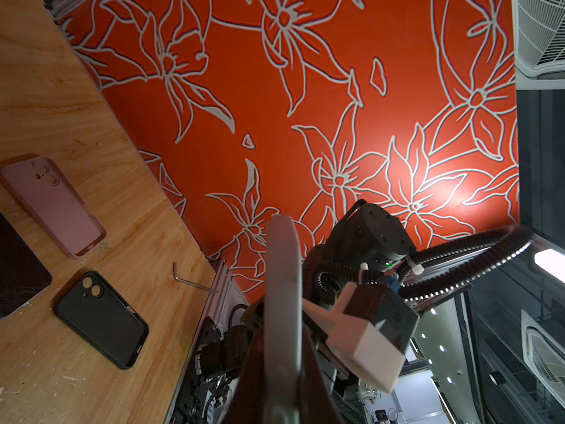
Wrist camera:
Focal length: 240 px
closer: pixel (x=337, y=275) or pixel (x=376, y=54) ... pixel (x=337, y=275)
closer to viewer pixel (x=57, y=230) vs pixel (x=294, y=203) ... pixel (x=57, y=230)
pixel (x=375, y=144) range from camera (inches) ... 26.0
